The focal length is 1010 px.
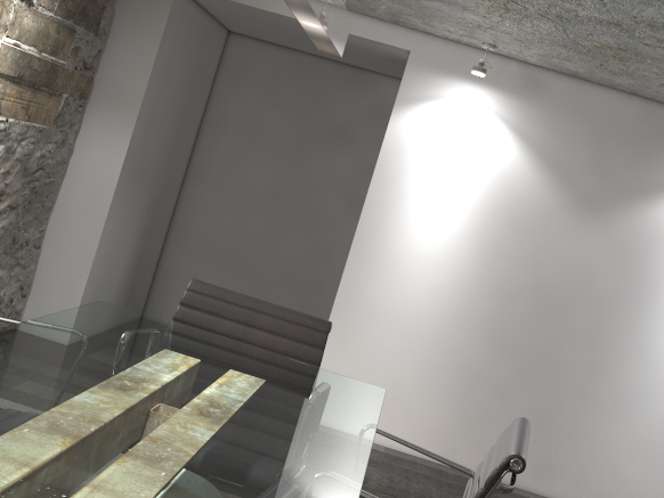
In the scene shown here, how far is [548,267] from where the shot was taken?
17.2 feet

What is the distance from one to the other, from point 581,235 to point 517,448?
10.7 feet

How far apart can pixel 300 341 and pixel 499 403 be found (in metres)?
2.40

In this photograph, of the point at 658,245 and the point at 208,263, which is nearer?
the point at 658,245

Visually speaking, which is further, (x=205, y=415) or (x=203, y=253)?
(x=203, y=253)

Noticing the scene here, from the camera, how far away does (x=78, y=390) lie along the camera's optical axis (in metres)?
2.10

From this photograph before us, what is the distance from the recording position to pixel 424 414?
5346 millimetres

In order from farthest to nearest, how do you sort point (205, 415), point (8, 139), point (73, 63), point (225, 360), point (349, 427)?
point (73, 63) > point (8, 139) > point (225, 360) > point (349, 427) > point (205, 415)

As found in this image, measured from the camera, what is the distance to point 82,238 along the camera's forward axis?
5.49 metres

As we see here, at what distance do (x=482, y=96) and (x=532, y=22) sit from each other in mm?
1058

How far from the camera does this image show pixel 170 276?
6845 mm

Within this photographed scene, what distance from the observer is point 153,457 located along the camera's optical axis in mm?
1818

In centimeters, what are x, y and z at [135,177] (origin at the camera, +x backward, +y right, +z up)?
(-574, -110, 41)

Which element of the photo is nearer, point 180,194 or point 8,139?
point 8,139

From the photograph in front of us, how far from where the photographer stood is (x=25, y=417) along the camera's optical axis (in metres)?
1.84

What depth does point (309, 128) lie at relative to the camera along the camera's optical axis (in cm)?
672

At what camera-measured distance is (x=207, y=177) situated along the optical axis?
6.80 m

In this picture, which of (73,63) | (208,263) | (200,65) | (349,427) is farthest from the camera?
(208,263)

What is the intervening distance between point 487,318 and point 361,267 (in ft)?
2.35

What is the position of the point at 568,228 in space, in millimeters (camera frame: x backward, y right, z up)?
(-5233, 1239, 106)

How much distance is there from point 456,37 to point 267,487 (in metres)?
3.67

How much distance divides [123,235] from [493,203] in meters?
2.13

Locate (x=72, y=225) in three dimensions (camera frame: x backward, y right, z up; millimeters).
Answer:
(-5492, -1378, 132)
